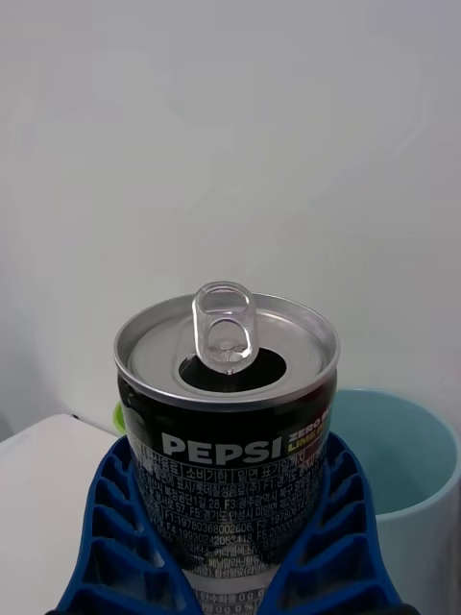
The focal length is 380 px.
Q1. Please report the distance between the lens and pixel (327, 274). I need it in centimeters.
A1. Somewhere near 37 cm.

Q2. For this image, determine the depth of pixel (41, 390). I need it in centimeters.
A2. Pixel (41, 390) sits about 95 cm away.

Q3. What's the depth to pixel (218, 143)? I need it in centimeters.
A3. About 40 cm.

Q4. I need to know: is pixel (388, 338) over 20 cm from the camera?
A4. Yes

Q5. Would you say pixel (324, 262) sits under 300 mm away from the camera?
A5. No

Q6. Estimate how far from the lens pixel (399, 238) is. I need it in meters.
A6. I'd estimate 0.32 m.

